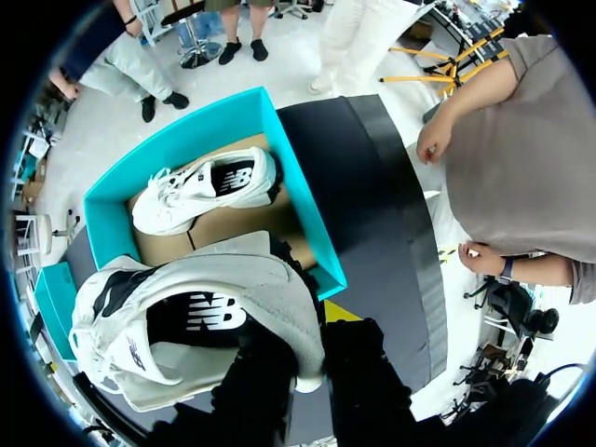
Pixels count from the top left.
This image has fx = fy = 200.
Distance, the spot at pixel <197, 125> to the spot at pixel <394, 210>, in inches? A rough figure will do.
About 16 inches.
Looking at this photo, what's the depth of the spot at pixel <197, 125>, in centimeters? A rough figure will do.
About 22 centimeters from the camera.
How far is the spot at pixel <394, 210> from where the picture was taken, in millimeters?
The depth is 408 millimeters.
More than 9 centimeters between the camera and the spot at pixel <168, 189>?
Yes.
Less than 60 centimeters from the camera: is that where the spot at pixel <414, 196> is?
Yes.
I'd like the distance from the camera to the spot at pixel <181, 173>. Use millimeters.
Roughly 248 millimeters.
